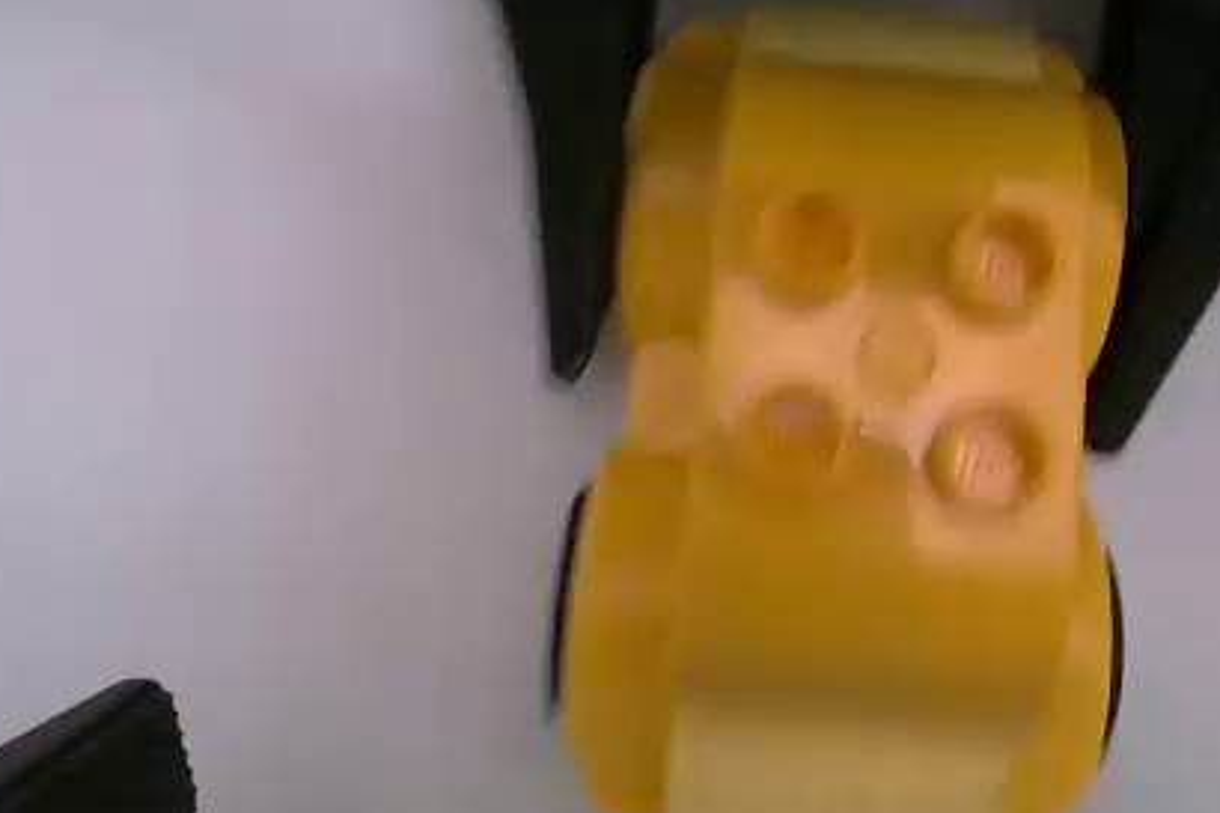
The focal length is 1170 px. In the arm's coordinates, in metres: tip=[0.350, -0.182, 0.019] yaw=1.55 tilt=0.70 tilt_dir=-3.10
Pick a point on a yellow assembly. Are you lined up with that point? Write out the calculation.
Yellow assembly: at (840, 611)
Spot straight below the gripper: (751, 733)
Offset right in the image ≈ 0.008 m
Offset up in the image ≈ 0.010 m
Image right, in the arm's axes = (cos(yaw), sin(yaw)) = (cos(1.55), sin(1.55)) = (0.021, 1.000)
Image up, in the arm's axes = (-sin(yaw), cos(yaw)) = (-1.000, 0.021)
Move = offset right * image right + offset up * image up = 0.008 * (0.021, 1.000) + 0.010 * (-1.000, 0.021) = (-0.010, 0.008) m
New position = tip + move = (0.350, -0.182) + (-0.010, 0.008) = (0.340, -0.174) m
Distance to move = sqrt((-0.010)^2 + 0.008^2) = 0.013 m
Lined up (within 0.02 m)? 0.013 < 0.02, so yes
